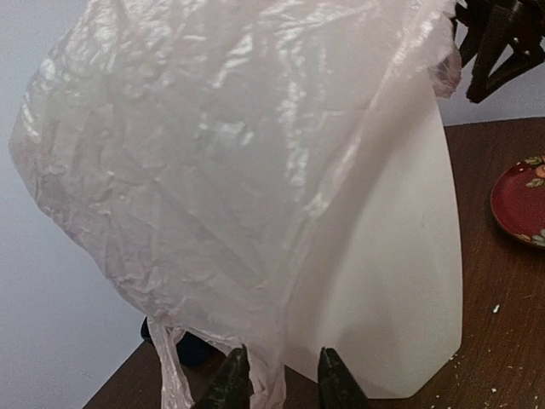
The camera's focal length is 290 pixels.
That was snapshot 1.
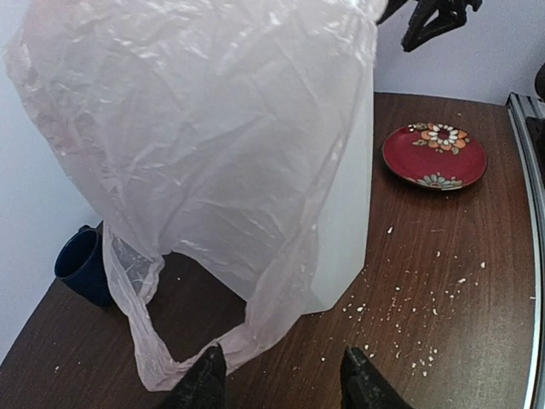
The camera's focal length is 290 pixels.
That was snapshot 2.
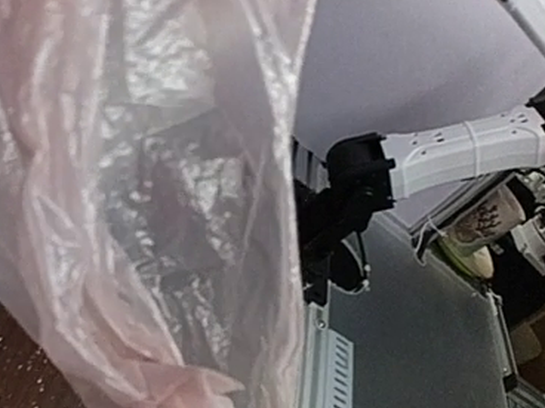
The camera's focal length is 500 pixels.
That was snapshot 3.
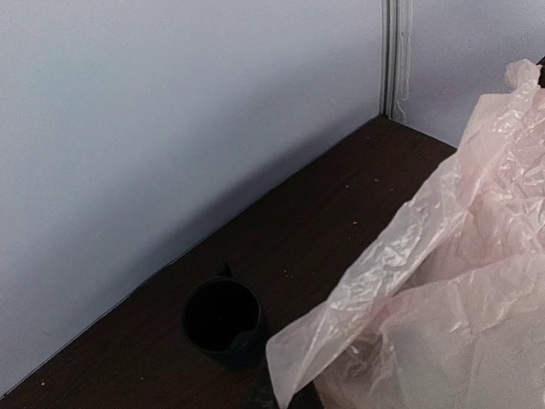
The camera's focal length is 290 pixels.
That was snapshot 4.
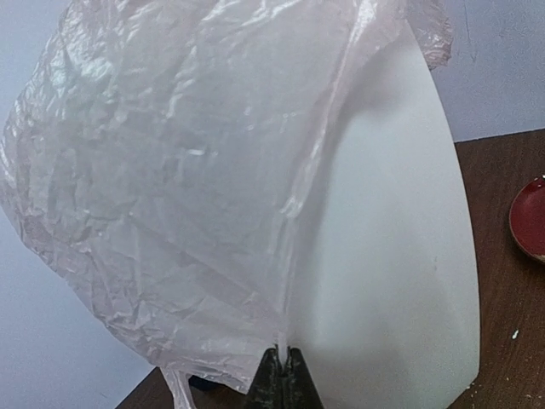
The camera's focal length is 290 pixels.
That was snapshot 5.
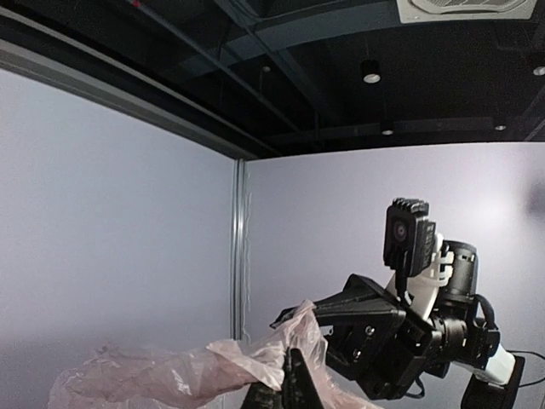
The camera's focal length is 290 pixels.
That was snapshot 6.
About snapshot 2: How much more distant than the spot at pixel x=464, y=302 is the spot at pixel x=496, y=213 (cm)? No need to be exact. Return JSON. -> {"estimate_cm": 5}
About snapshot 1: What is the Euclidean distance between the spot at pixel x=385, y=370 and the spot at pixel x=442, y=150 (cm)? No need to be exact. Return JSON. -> {"estimate_cm": 13}
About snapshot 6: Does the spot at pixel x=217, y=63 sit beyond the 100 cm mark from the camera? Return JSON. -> {"estimate": true}
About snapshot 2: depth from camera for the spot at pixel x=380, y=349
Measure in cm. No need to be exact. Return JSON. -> {"estimate_cm": 23}
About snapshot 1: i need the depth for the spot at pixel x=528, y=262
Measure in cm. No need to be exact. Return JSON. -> {"estimate_cm": 20}
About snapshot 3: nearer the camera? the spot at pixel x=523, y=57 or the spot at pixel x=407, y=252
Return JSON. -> {"estimate": "spot at pixel x=523, y=57"}
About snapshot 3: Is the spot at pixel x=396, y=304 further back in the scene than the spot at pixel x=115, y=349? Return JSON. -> {"estimate": true}
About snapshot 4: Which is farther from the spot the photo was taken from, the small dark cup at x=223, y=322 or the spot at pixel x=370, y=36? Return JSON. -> {"estimate": "spot at pixel x=370, y=36"}
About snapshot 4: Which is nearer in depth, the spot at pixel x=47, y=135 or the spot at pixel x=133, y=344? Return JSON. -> {"estimate": "spot at pixel x=47, y=135"}
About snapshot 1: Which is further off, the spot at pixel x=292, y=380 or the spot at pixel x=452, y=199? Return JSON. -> {"estimate": "spot at pixel x=292, y=380"}
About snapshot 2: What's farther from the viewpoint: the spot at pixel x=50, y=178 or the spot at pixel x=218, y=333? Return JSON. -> {"estimate": "spot at pixel x=50, y=178"}
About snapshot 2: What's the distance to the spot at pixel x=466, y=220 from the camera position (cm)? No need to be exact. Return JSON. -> {"estimate_cm": 29}
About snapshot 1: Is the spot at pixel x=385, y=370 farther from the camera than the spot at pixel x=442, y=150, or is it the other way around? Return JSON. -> {"estimate": "spot at pixel x=385, y=370"}
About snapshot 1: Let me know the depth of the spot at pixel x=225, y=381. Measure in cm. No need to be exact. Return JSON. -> {"estimate_cm": 7}
